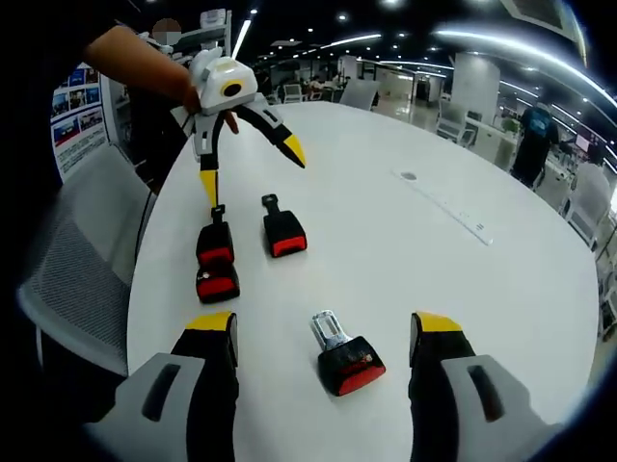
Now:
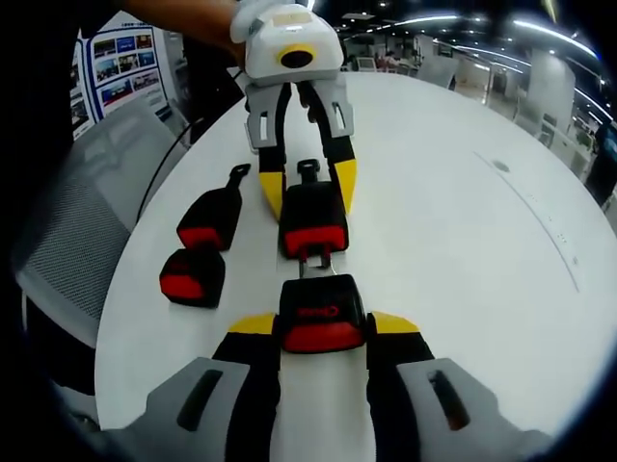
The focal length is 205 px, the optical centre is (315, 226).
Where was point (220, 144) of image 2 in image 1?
[187, 188]
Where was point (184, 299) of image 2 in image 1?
[218, 295]
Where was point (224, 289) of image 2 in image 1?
[239, 285]
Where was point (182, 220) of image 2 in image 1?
[198, 246]
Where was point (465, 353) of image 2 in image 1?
[396, 286]
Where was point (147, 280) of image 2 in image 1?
[170, 298]
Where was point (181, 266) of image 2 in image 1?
[211, 272]
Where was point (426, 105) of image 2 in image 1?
[348, 132]
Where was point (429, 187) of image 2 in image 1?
[353, 201]
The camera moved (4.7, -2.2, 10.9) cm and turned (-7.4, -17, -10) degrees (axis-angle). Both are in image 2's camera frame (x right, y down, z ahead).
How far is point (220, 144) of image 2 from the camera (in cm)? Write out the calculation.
Same point in image 1: (187, 188)
Lens distortion: too large to triangulate
Depth ≈ 38.3 cm
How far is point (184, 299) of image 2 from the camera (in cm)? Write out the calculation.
Same point in image 1: (218, 295)
Lens distortion: too large to triangulate
Depth ≈ 13.0 cm
